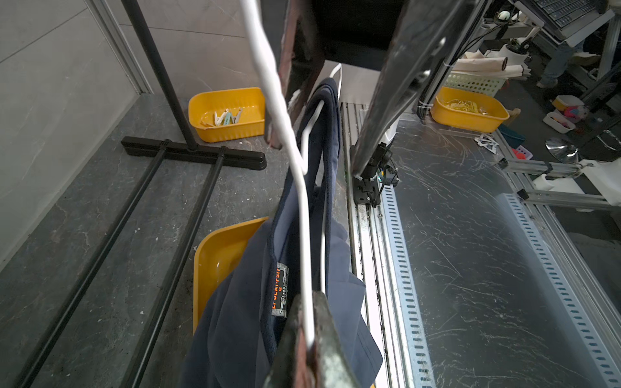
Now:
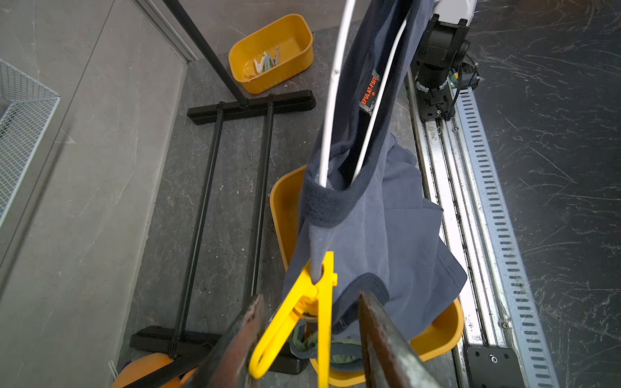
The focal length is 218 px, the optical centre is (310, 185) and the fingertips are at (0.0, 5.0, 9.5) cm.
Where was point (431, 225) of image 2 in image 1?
[354, 301]
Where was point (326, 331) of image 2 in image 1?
out of view
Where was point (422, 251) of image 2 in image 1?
[345, 329]
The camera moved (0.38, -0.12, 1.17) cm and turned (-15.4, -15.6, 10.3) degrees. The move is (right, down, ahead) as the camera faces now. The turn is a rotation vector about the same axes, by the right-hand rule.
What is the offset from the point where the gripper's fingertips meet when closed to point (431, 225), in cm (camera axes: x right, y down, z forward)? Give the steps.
In image 1: (354, 301)
Lens distortion: small
Without the rotation = (354, 301) rotated by (15.4, 15.6, -10.3) degrees = (429, 227)
Parallax in x = 429 - 431 = -2 px, too small to triangulate
Depth by eye ~ 30.4 cm
Right of the camera ~ 17.0 cm
Down from the camera ~ 5.2 cm
Offset = (right, down, depth) - fingertips = (17.0, 5.2, 30.4) - (0.0, 5.0, 9.5) = (17.0, 0.2, 20.9) cm
Between the fingers? no
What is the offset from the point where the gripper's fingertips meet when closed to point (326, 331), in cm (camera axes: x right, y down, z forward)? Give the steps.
In image 1: out of view, so can't triangulate
Depth by eye ~ 8.4 cm
Right of the camera ~ 0.6 cm
Down from the camera ~ 5.3 cm
Offset = (right, down, depth) - fingertips = (0.6, 5.3, 8.4) - (0.0, 5.0, 9.5) = (0.6, 0.3, -1.1) cm
Between the fingers? yes
